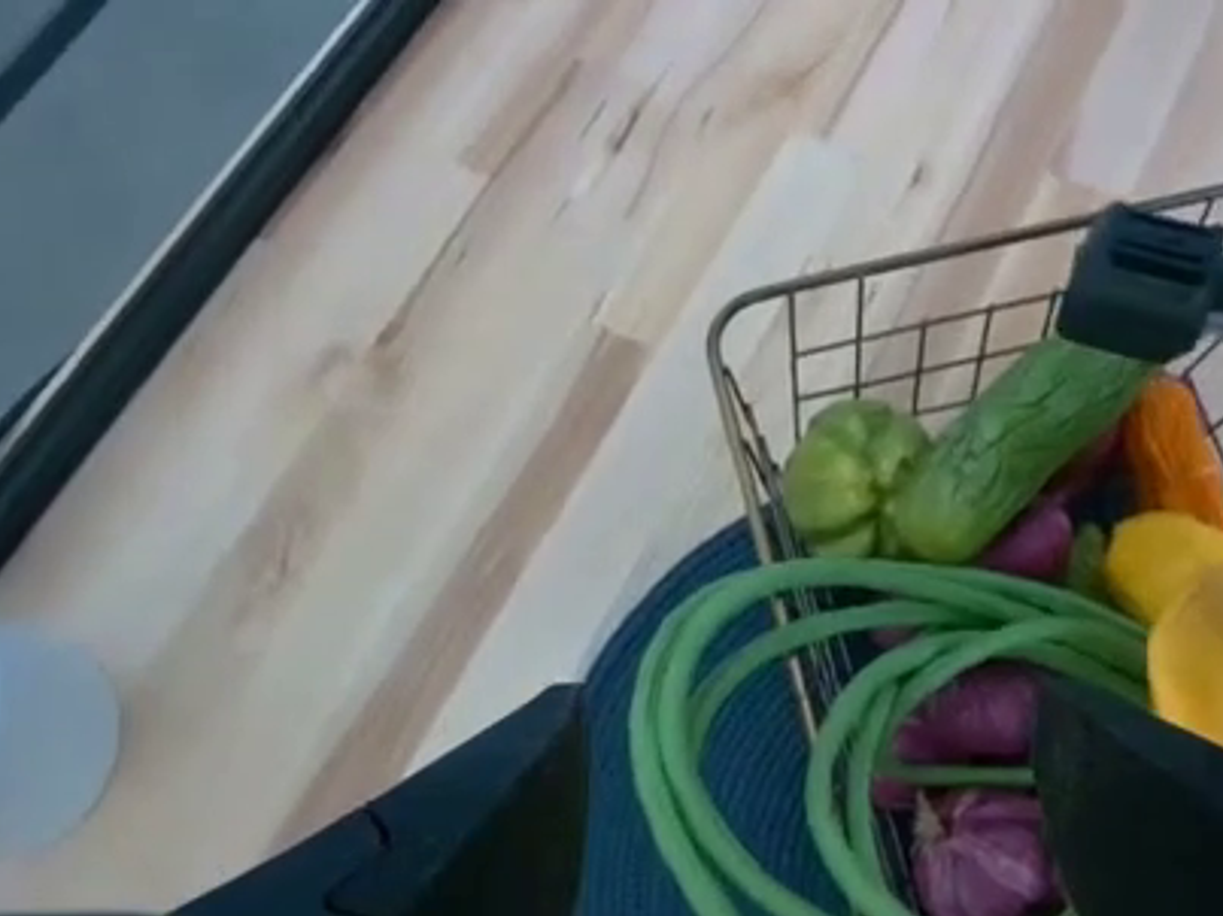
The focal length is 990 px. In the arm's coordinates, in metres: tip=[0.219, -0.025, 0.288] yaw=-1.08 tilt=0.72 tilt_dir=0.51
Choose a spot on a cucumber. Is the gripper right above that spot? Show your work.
Cucumber: pixel (1030, 444)
Going straight down, the gripper lands at: (767, 882)
Gap right in the picture ≈ 0.087 m
Gap up in the picture ≈ 0.129 m
Picture right, in the arm's axes = (cos(yaw), sin(yaw)) = (cos(-1.08), sin(-1.08)) = (0.471, -0.882)
Picture up, in the arm's axes = (-sin(yaw), cos(yaw)) = (0.882, 0.471)
Move = gap right * picture right + gap up * picture up = 0.087 * (0.471, -0.882) + 0.129 * (0.882, 0.471) = (0.155, -0.016) m
Goal = tip + move = (0.219, -0.025) + (0.155, -0.016) = (0.374, -0.041) m
Distance to move = sqrt(0.155^2 + (-0.016)^2) = 0.156 m
Lined up (within 0.02 m)? 0.156 >= 0.02, so no
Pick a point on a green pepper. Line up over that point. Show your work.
Green pepper: pixel (854, 468)
Going straight down, the gripper lands at: (767, 882)
Gap right in the picture ≈ 0.031 m
Gap up in the picture ≈ 0.130 m
Picture right, in the arm's axes = (cos(yaw), sin(yaw)) = (cos(-1.08), sin(-1.08)) = (0.471, -0.882)
Picture up, in the arm's axes = (-sin(yaw), cos(yaw)) = (0.882, 0.471)
Move = gap right * picture right + gap up * picture up = 0.031 * (0.471, -0.882) + 0.130 * (0.882, 0.471) = (0.129, 0.034) m
Goal = tip + move = (0.219, -0.025) + (0.129, 0.034) = (0.348, 0.009) m
Distance to move = sqrt(0.129^2 + 0.034^2) = 0.133 m
Lined up before moving (within 0.02 m)? 0.133 >= 0.02, so no
